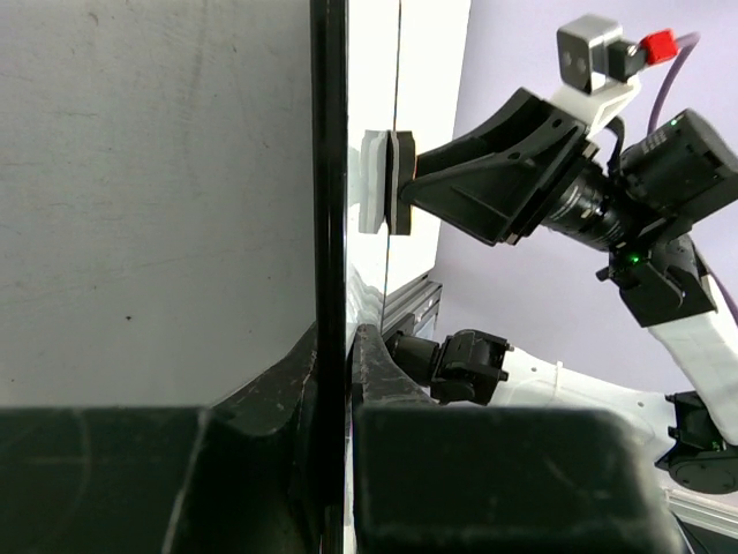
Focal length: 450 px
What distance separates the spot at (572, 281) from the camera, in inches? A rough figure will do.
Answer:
about 31 in
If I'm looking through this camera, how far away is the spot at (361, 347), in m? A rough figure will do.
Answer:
about 0.11 m
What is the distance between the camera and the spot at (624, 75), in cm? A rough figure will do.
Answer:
about 30 cm
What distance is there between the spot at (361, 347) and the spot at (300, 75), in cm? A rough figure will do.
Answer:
about 24 cm
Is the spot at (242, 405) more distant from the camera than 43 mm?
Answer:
yes
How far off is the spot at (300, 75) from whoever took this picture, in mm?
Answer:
about 292 mm
